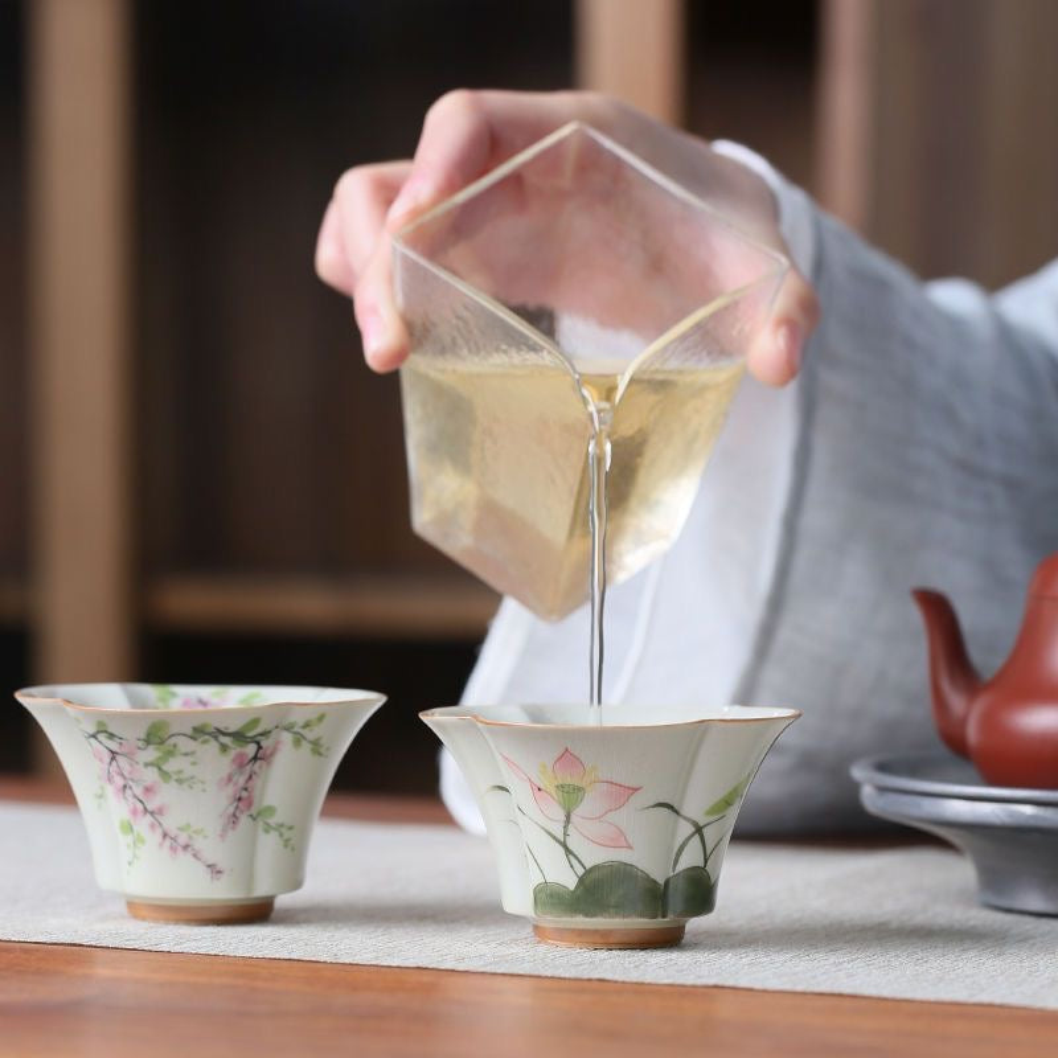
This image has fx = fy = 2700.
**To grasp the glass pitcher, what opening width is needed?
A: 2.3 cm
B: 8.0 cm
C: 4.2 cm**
B

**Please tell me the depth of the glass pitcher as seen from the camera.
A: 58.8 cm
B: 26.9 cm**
A

